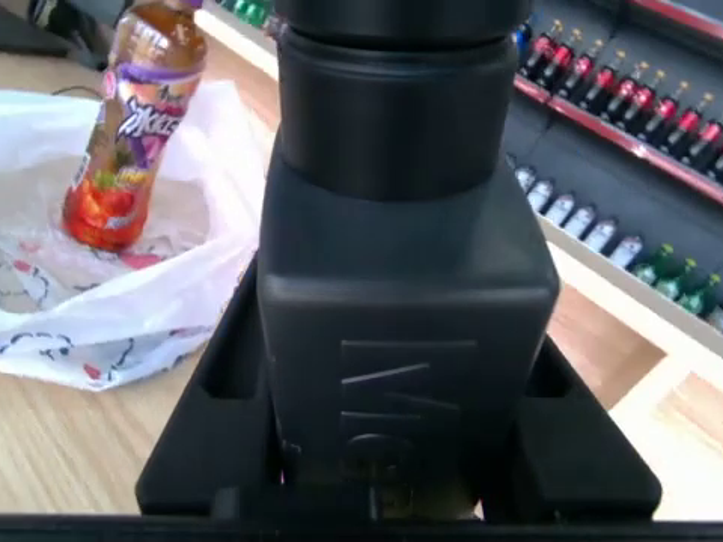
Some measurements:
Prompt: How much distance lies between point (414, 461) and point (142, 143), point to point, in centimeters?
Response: 34.6 cm.

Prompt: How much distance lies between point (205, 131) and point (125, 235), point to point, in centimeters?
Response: 11.6 cm.

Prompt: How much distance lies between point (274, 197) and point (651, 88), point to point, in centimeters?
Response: 189.2 cm.

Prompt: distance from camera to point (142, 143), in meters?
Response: 0.353 m.

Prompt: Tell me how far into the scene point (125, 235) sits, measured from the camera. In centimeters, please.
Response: 38.6 cm.

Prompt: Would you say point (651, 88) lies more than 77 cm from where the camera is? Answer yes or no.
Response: Yes.

